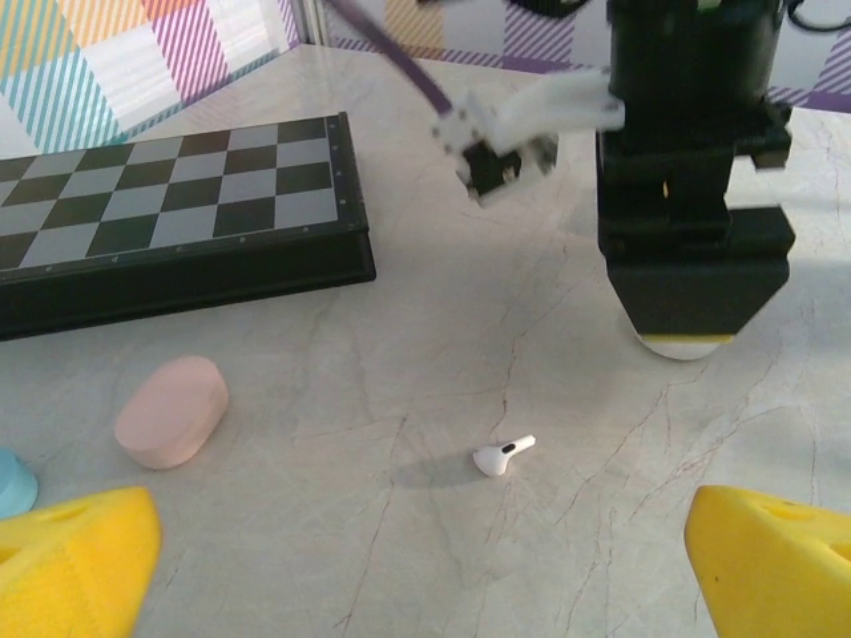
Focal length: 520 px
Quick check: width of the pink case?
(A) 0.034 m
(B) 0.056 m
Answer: (B)
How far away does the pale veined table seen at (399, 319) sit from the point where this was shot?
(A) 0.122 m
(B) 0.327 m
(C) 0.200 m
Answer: (B)
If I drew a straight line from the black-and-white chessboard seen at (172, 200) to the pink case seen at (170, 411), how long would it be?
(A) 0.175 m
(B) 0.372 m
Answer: (A)
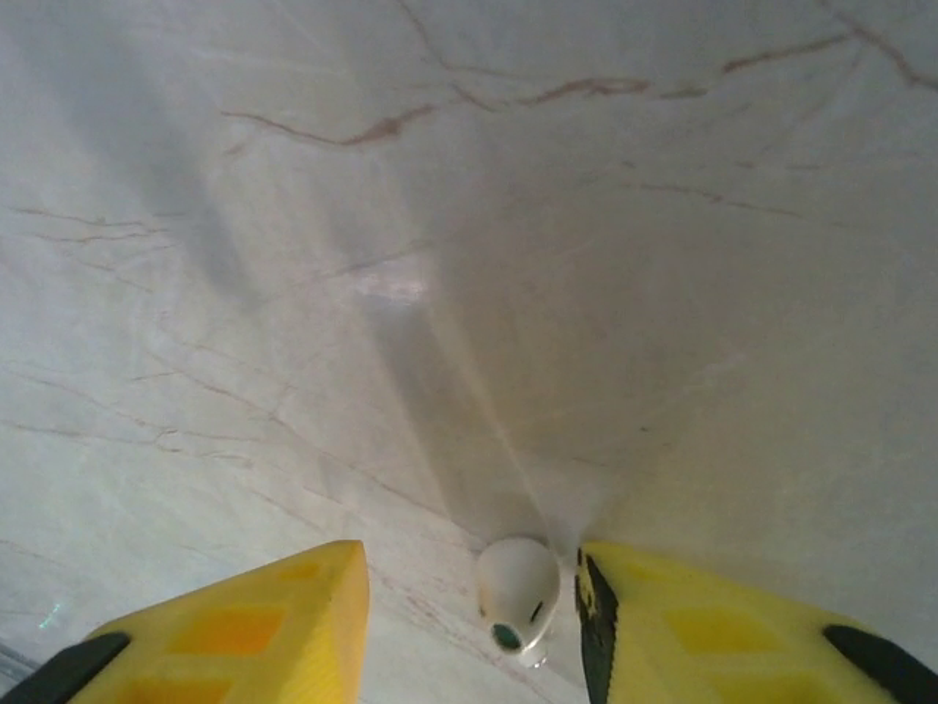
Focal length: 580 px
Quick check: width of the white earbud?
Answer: 0.013 m.
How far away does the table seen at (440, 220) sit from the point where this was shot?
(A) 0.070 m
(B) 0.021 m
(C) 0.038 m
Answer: (A)
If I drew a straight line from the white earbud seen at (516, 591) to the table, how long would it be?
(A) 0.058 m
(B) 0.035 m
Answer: (A)
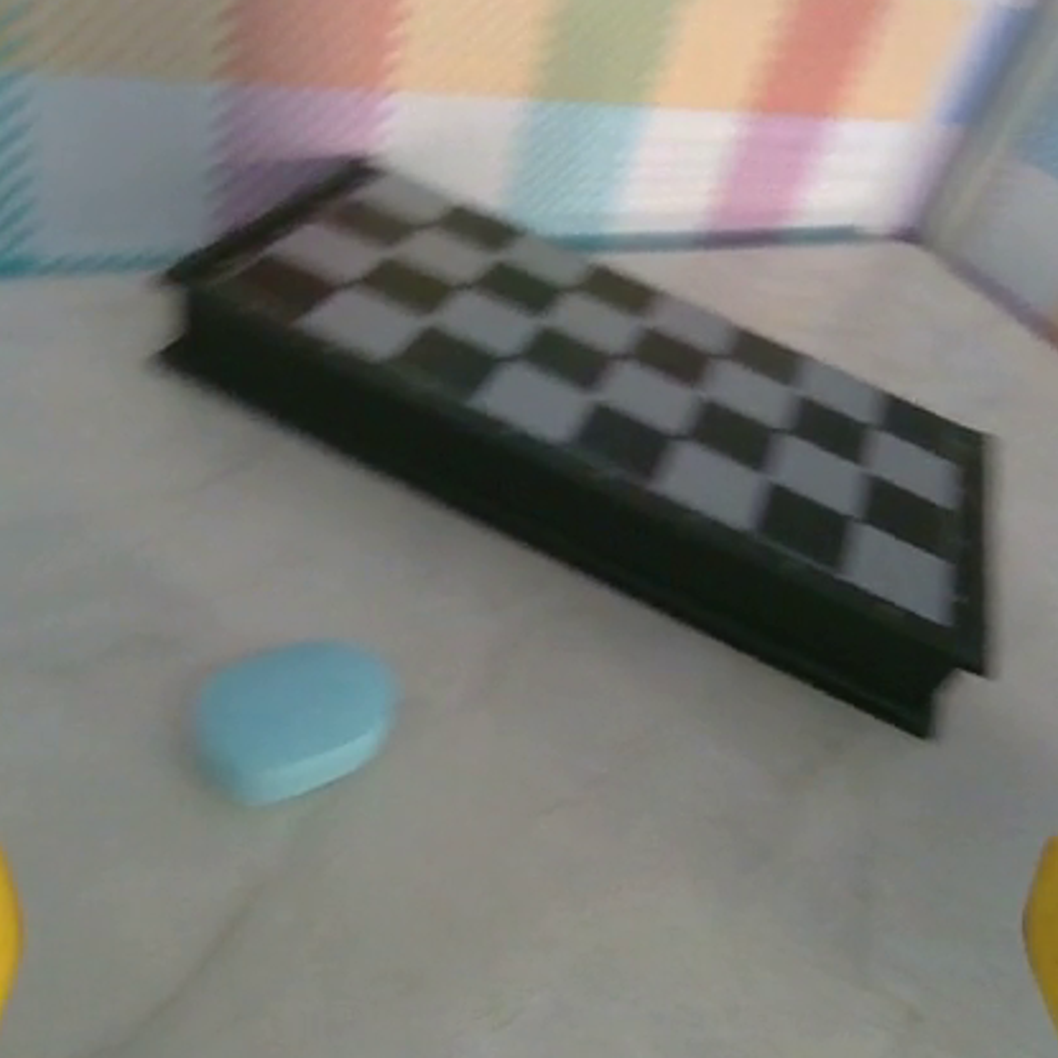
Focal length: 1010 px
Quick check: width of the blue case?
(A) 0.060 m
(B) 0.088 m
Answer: (A)
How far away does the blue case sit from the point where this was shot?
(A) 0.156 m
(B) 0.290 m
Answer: (B)
